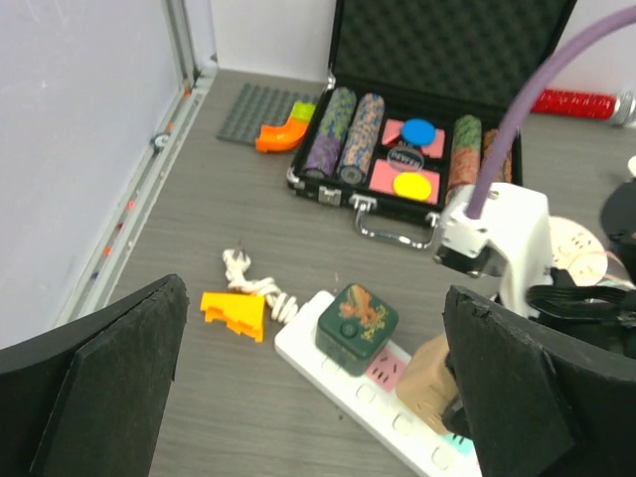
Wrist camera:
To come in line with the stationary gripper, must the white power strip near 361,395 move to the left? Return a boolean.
True
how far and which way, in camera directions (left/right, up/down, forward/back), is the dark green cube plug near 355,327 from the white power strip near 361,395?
0.3 inches left / 2.7 inches up / 0.9 inches back.
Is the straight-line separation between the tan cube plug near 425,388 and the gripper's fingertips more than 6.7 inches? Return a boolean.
True
